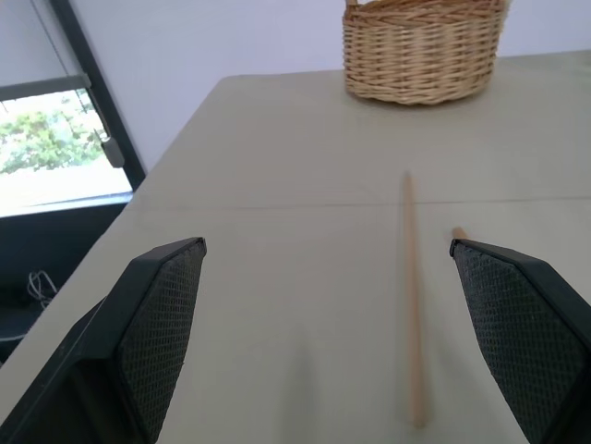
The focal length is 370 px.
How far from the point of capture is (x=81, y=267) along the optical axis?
0.940ft

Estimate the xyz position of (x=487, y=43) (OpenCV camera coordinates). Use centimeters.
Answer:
(22.5, -21.1, 42.2)

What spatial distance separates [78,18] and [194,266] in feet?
3.206

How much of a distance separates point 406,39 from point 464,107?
4.28 inches

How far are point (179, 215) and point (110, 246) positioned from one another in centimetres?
6.2

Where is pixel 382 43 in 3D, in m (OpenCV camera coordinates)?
(0.102, -0.210, 0.424)

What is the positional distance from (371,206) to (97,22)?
0.849 m

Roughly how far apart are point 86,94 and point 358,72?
0.786 meters

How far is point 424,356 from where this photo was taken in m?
0.189

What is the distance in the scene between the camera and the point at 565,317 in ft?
0.201

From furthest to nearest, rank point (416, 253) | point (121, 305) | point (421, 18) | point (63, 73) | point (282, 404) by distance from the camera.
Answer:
1. point (63, 73)
2. point (421, 18)
3. point (416, 253)
4. point (282, 404)
5. point (121, 305)

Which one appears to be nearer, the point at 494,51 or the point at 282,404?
the point at 282,404

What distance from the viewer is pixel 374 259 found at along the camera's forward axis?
252mm

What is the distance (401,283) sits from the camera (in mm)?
231

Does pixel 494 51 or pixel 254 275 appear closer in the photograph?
pixel 254 275

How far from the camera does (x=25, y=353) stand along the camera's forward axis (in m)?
0.227

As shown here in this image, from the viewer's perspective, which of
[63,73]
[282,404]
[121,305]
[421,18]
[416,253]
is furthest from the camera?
[63,73]

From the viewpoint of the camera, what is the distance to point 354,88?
480mm

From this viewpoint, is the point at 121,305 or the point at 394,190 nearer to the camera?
the point at 121,305

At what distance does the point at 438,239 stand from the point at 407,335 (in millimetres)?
89

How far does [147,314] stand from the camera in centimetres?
6.6

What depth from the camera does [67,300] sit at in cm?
26.1

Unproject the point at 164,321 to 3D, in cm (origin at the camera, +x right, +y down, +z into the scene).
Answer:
(-2.6, 2.0, 7.3)
